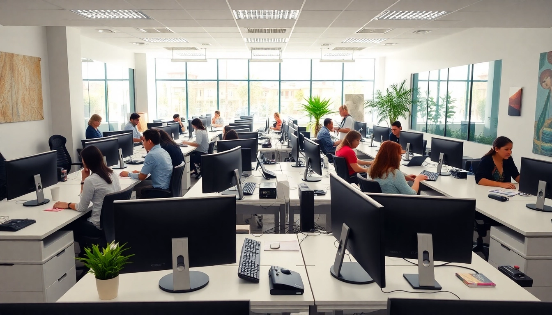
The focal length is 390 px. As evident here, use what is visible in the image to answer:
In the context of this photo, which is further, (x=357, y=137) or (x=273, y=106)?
(x=273, y=106)

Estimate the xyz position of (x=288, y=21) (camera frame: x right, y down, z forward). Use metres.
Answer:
(0.21, -2.31, 6.57)

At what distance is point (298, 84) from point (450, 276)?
12197 mm

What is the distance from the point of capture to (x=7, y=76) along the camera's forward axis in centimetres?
642

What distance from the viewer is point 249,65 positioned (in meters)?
13.9

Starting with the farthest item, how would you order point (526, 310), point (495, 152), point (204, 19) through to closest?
point (204, 19), point (495, 152), point (526, 310)

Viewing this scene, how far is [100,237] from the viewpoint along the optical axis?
11.6ft

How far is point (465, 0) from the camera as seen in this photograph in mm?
4973

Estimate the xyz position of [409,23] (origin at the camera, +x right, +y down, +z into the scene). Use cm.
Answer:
(236, -236, 683)

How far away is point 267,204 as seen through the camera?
3.81m

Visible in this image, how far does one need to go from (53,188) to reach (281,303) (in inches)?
119

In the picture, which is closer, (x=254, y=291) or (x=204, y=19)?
(x=254, y=291)

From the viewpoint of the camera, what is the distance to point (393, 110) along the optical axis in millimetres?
10734

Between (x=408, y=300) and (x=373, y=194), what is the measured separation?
117cm

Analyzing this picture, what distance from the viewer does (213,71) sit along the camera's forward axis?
13.8 m

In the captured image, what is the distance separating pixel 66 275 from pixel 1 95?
14.9 feet

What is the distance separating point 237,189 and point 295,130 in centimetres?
315

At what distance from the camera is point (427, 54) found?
9828 millimetres

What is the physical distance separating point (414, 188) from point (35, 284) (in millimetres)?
3453

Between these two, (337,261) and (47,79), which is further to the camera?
(47,79)

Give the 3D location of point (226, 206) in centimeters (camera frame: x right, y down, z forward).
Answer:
(-26, 26, 205)

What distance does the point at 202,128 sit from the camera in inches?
299

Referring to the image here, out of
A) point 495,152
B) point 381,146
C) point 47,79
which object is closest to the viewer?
point 381,146
